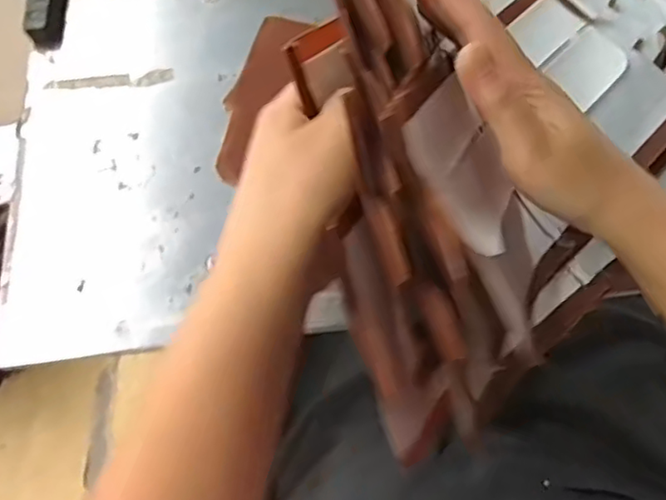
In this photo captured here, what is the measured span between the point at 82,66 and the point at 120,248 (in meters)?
0.129

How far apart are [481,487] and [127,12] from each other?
0.404m

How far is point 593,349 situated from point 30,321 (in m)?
0.444

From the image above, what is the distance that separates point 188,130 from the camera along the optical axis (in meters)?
0.380

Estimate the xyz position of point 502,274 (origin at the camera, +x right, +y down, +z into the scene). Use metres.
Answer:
(0.070, 0.010, 0.253)

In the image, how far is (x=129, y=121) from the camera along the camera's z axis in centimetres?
38.4

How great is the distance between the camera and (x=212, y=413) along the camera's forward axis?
0.224 metres

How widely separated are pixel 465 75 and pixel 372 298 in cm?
9.8

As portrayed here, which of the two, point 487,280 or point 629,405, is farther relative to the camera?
point 629,405

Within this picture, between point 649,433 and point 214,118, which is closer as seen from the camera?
point 214,118

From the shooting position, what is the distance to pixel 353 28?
0.255 meters

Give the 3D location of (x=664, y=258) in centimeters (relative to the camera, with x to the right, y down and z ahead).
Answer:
(15.1, 0.4, 27.3)

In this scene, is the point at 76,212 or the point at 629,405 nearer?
the point at 76,212

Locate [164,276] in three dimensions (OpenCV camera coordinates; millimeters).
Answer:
(-91, 14, 345)

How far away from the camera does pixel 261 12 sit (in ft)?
1.345

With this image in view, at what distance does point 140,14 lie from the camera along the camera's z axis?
0.415m

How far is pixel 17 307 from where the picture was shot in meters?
0.342

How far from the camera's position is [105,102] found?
15.28 inches

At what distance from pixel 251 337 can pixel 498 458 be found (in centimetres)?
30.5

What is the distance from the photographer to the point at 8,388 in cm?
45.9

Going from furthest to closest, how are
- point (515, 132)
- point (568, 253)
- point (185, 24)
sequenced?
point (185, 24) → point (568, 253) → point (515, 132)

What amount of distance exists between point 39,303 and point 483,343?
0.763 feet

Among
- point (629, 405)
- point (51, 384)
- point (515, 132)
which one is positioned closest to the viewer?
point (515, 132)
